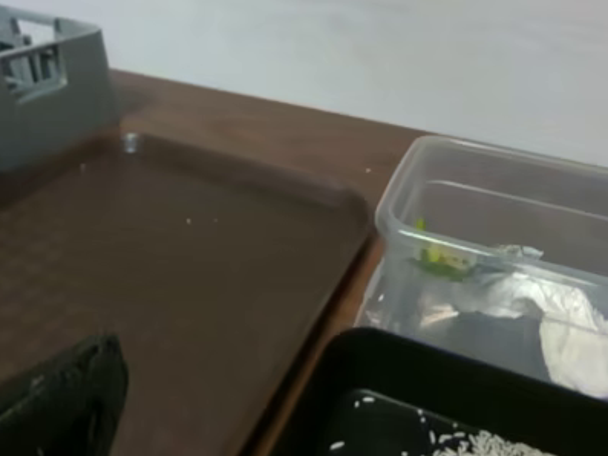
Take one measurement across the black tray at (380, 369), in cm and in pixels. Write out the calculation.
Physical size ≈ 14.8 cm
Edges: (300, 399), (598, 399)
Size in the image = 598 - 300 = 298 px
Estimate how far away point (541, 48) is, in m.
0.537
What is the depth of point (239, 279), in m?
0.358
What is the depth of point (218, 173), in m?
0.476
